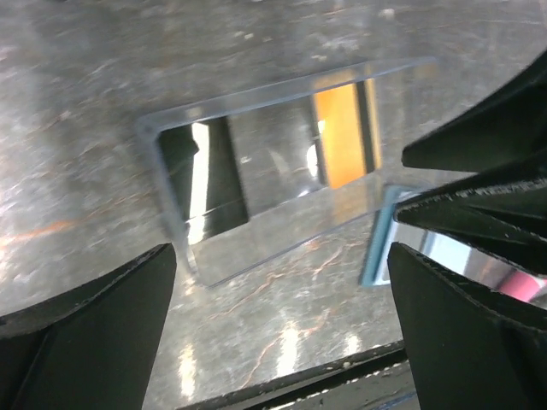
Prompt: Is distance camera to point (219,167) smaller than 600mm?
Response: Yes

Prompt: nearer the camera? point (293,49) or point (105,342)
Response: Point (105,342)

Prompt: Find the distance between point (313,129) and the camera. No need to be exact.
Response: 289mm

Prompt: i need the depth for point (6,294)
No need to be exact.
Response: 221mm

Prompt: Which is the far one, point (423,378) or point (544,21)?
Response: Point (544,21)

